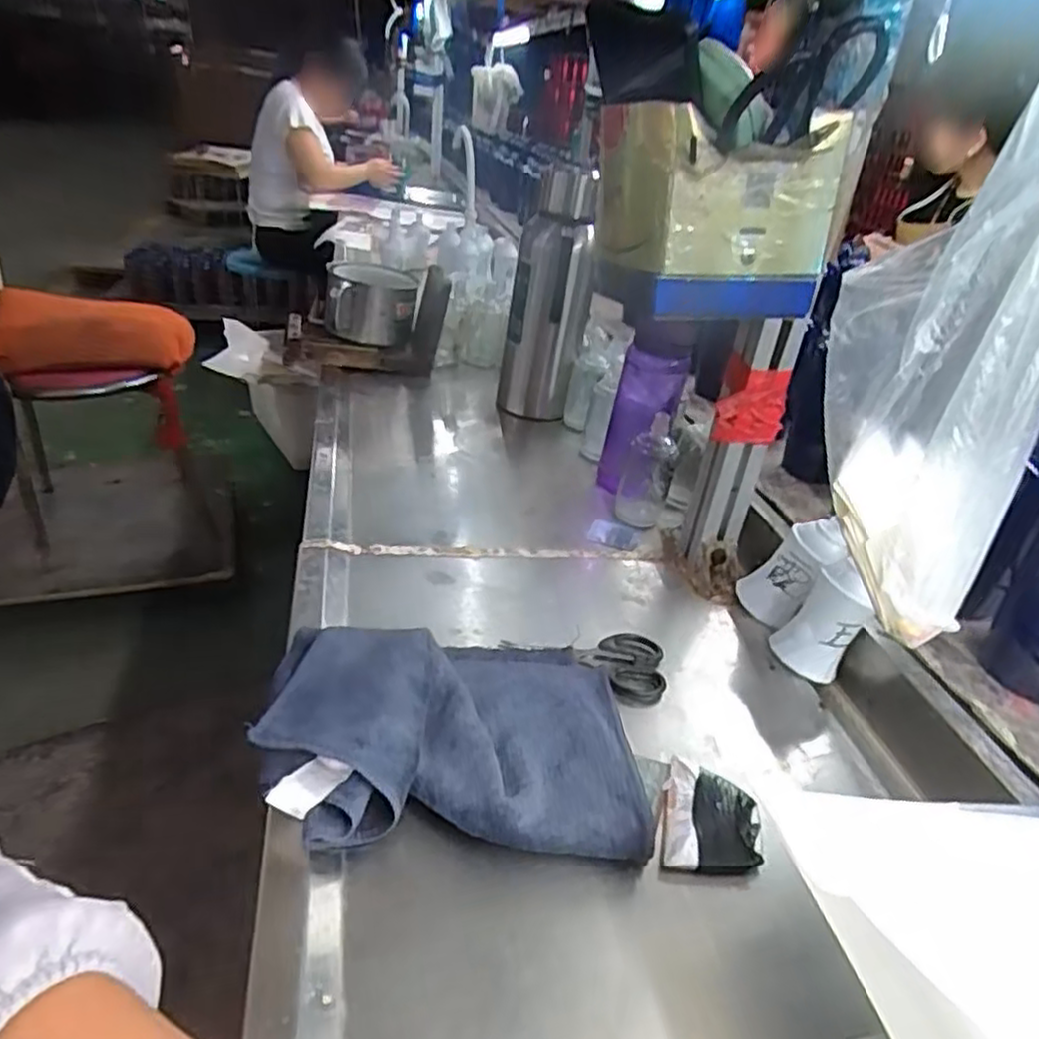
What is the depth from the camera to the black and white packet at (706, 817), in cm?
45.6
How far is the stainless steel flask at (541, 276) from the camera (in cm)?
94.2
